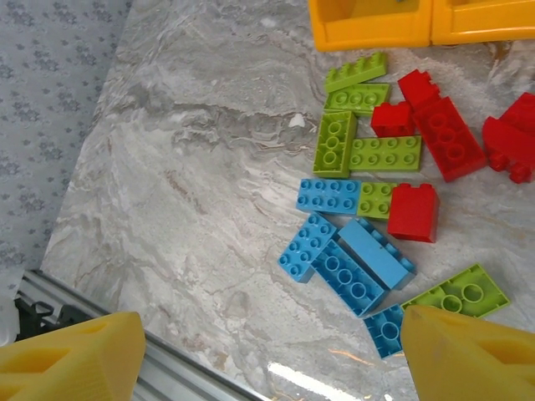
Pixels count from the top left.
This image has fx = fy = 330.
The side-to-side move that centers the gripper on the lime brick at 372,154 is ten centimetres to the right.
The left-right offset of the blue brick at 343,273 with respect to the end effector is six centimetres to the right.
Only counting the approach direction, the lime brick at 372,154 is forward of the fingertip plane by twenty-three centimetres.
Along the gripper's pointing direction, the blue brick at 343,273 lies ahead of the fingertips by sixteen centimetres.
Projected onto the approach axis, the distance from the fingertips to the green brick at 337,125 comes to twenty-six centimetres.
